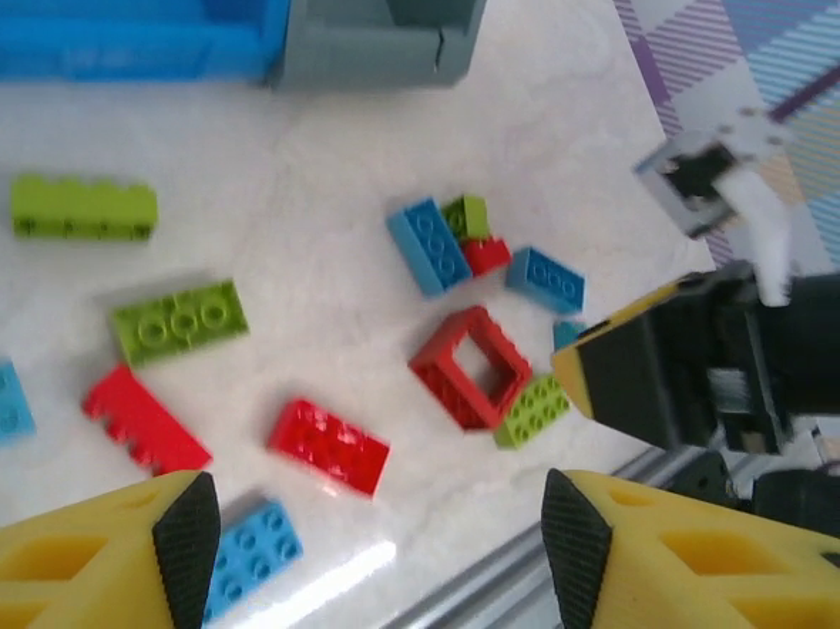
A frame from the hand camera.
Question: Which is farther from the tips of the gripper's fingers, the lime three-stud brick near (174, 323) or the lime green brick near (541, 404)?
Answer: The lime green brick

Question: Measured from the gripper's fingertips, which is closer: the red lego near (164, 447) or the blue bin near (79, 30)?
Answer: The red lego

